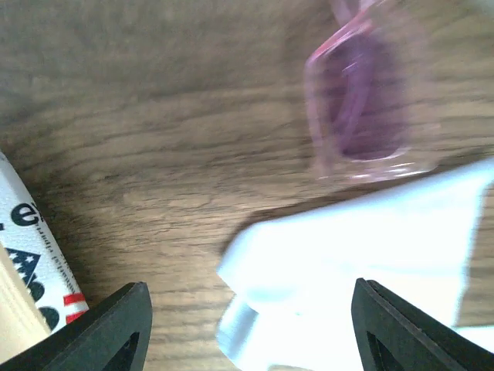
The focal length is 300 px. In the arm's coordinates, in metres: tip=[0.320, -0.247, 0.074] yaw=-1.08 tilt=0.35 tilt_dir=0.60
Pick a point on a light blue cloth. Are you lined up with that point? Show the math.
Light blue cloth: at (292, 268)
Spot straight below the gripper: (256, 244)
Gap right in the image ≈ 0.018 m
Gap up in the image ≈ -0.013 m
Image right, in the arm's axes = (cos(yaw), sin(yaw)) = (cos(-1.08), sin(-1.08)) = (0.471, -0.882)
Image up, in the arm's axes = (-sin(yaw), cos(yaw)) = (0.882, 0.471)
Move = gap right · image right + gap up · image up = 0.018 · (0.471, -0.882) + (-0.013) · (0.882, 0.471) = (-0.003, -0.022) m
Goal = tip + move = (0.320, -0.247) + (-0.003, -0.022) = (0.317, -0.269) m
Length of the move = √((-0.003)² + (-0.022)²) = 0.022 m
Lined up (within 0.02 m)? 0.022 ≥ 0.02, so no
